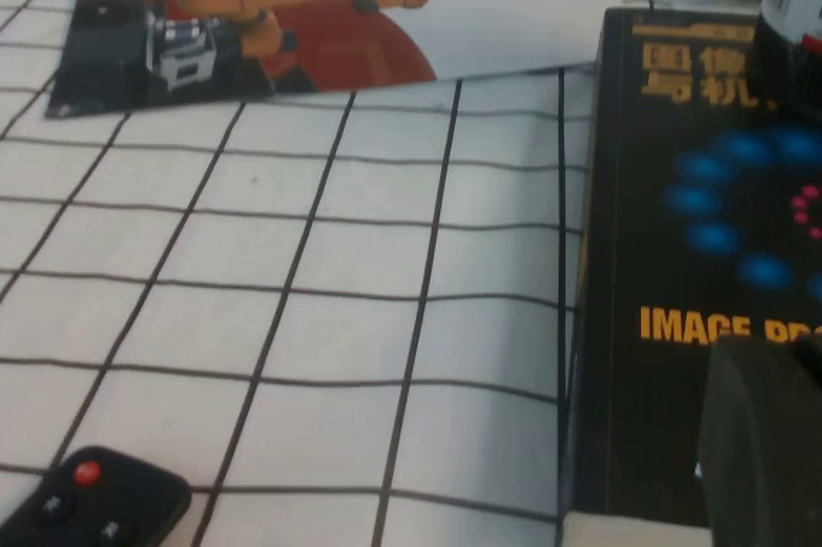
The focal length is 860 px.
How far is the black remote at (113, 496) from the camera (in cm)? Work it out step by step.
Physical size ≈ 4.1 cm
Endpoints: (29, 496), (191, 496)
Size in the image = 191 − 29 = 162 px
Distance = focal length × physical size / size in the image = 860 × 4.1 / 162 = 21.8 cm
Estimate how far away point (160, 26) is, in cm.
43.4
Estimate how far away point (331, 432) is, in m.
0.249
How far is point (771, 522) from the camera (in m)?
0.070
